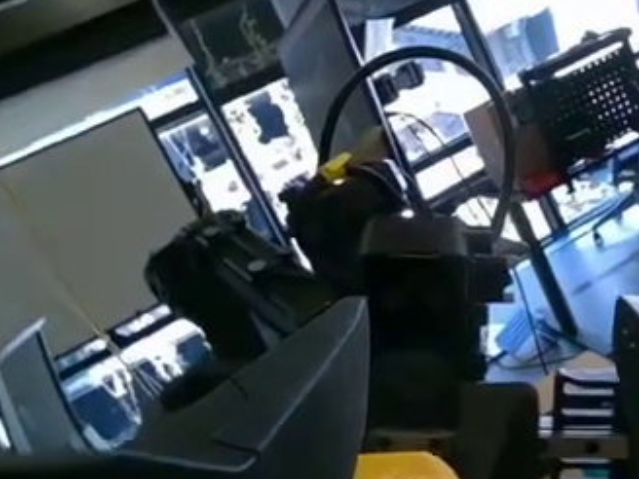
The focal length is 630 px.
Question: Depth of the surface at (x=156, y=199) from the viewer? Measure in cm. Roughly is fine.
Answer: Around 320 cm.

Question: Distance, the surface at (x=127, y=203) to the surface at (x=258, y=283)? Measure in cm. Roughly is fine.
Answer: The distance is about 286 cm.

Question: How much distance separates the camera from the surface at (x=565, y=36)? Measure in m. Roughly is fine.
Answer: 3.89 m from the camera.

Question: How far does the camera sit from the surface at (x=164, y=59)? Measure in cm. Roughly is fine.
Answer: Somewhere near 371 cm.

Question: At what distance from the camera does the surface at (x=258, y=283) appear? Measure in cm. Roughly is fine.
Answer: That's 46 cm.

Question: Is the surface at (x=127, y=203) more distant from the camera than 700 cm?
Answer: no

